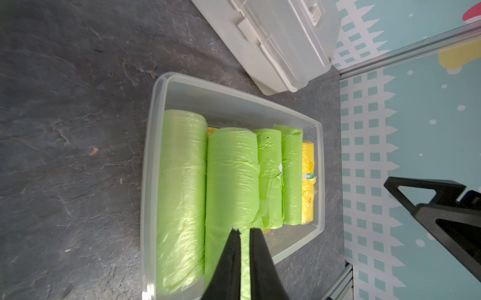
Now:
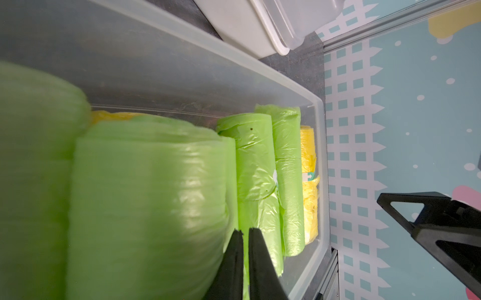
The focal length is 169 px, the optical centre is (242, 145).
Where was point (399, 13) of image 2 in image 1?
[409, 47]
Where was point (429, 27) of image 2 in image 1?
[439, 59]
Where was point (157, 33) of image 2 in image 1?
[229, 96]
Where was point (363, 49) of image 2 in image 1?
[377, 77]
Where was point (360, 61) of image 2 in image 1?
[375, 87]
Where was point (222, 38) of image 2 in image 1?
[254, 83]
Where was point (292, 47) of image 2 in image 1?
[299, 87]
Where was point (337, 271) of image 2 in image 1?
[352, 286]
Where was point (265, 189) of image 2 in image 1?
[273, 172]
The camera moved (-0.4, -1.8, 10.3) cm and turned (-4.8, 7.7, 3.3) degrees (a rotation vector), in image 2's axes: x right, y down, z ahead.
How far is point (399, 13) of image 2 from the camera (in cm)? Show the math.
Match in image 1: (409, 47)
Lens distortion: small, but non-square pixels can throw off triangulation
Estimated depth ≈ 49.7 cm
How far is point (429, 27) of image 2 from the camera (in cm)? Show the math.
Match in image 1: (439, 59)
Lens distortion: small, but non-square pixels can throw off triangulation
Estimated depth ≈ 47.4 cm
